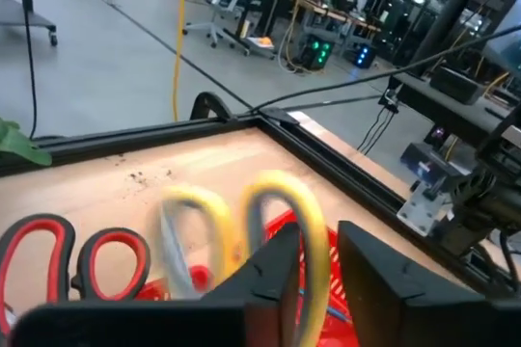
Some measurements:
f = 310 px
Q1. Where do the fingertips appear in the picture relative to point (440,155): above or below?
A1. The fingertips appear below point (440,155) in the picture.

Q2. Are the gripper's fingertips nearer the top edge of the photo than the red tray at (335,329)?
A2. Yes.

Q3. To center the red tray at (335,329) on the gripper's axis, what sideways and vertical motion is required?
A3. To center the red tray at (335,329) on the tool axis, the gripper moves 34 mm right and 174 mm down.

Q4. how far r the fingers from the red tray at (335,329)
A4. The fingertips are 216 mm from the red tray at (335,329).

